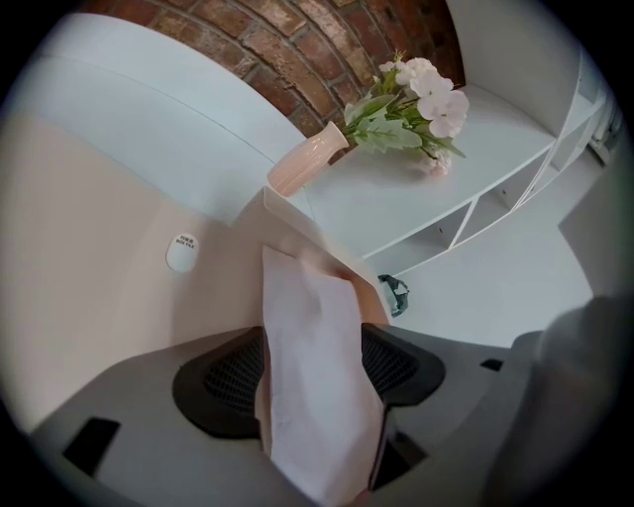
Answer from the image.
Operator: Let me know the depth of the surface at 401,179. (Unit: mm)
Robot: about 200mm
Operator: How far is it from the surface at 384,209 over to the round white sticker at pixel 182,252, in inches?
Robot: about 10in
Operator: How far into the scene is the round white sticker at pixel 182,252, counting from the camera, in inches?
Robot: about 3in
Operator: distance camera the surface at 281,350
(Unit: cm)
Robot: about 11cm
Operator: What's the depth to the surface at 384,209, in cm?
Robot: about 21cm
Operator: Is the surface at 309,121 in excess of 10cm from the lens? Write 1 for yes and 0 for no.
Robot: 1
